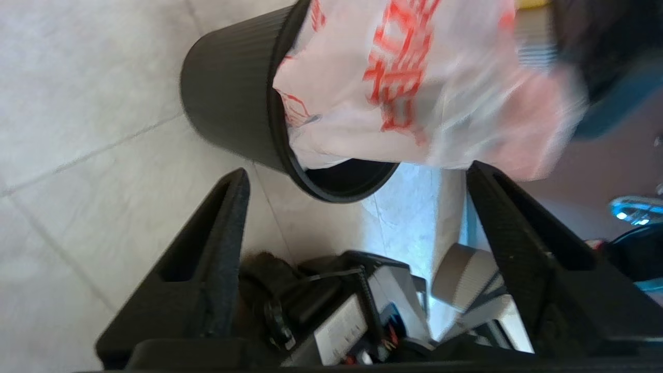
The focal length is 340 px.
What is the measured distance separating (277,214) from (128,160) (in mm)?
280

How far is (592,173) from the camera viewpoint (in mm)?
964

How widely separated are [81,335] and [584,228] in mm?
1290

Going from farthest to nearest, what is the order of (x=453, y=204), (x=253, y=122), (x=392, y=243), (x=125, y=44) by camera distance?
1. (x=453, y=204)
2. (x=392, y=243)
3. (x=125, y=44)
4. (x=253, y=122)

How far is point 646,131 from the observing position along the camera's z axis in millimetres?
834

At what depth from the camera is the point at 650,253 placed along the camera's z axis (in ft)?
1.38

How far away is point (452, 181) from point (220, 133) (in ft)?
3.12

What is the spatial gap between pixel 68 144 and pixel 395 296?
0.53 m

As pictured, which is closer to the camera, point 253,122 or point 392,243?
point 253,122

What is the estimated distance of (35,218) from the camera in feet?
1.32

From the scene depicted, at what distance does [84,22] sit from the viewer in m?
0.40

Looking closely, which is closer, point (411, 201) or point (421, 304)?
point (421, 304)

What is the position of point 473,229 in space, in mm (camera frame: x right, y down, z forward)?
(579, 158, 1342)

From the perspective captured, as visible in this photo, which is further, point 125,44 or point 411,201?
point 411,201

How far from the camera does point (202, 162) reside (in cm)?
53.1

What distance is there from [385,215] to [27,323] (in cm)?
74.1

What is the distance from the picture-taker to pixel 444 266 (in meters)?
1.25

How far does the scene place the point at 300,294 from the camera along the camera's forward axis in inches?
19.55

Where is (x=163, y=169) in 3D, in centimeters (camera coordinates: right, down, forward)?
(-24.1, -3.0, 49.2)

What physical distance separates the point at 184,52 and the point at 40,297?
0.37 meters

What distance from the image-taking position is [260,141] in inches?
13.69

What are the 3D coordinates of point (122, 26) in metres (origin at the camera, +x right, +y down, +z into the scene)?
(-0.258, -0.204, 0.421)

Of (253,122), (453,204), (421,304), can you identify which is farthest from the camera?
(453,204)
